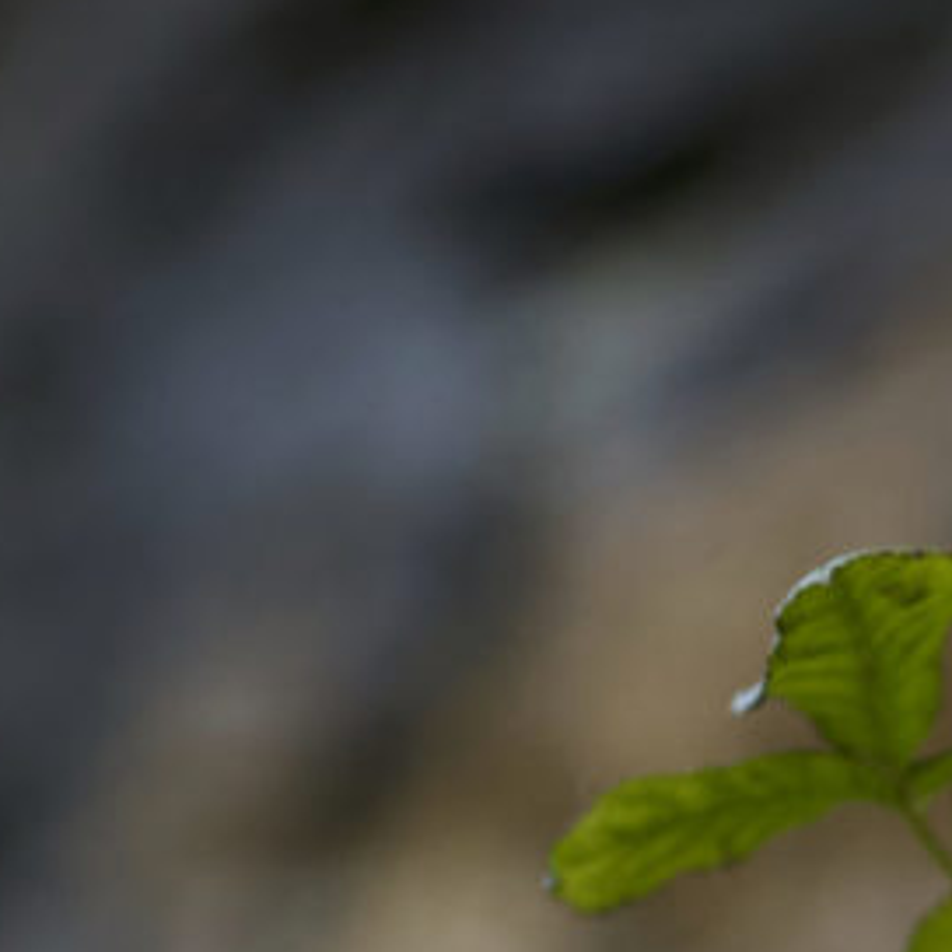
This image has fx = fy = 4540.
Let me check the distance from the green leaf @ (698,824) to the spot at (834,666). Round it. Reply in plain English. My estimate is 2 centimetres.
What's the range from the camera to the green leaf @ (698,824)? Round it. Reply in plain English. 35 centimetres, roughly.
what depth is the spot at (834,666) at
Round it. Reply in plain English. About 34 centimetres from the camera.
